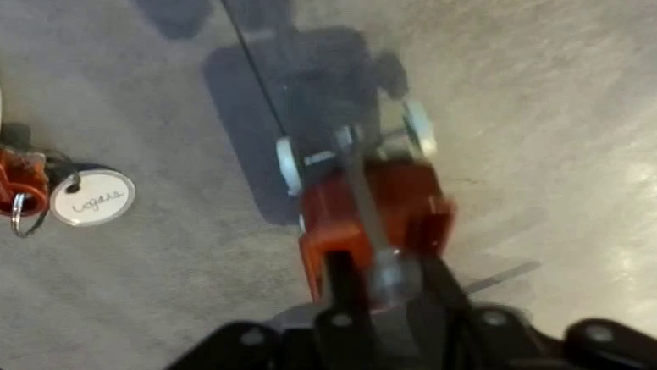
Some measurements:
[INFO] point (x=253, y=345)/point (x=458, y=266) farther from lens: point (x=458, y=266)
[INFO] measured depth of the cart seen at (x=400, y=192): 0.19 meters
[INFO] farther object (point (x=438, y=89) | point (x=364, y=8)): point (x=438, y=89)
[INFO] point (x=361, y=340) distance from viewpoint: 0.12 meters
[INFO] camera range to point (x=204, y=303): 0.33 meters
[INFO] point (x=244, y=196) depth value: 0.25 meters
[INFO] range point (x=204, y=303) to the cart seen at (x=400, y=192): 0.18 meters
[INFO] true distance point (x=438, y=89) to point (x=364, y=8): 0.05 meters
